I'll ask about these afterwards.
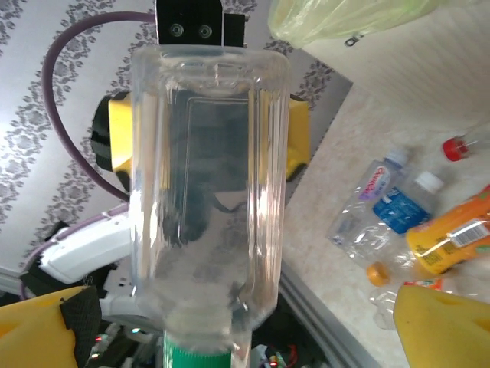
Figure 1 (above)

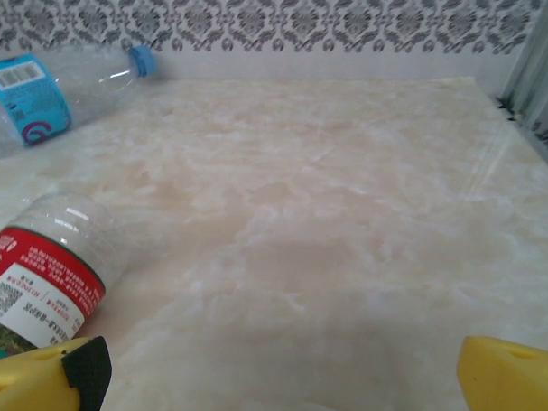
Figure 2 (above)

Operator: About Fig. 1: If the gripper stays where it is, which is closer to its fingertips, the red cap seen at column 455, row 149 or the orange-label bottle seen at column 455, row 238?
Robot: The orange-label bottle
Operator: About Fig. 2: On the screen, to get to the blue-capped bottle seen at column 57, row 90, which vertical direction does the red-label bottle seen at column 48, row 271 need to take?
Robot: Up
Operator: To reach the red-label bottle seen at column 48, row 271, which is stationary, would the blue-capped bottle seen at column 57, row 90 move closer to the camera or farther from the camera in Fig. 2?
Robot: Closer
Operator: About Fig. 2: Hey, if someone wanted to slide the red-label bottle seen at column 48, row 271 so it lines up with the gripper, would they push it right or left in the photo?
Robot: Right
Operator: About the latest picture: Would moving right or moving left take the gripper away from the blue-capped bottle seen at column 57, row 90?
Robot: Right
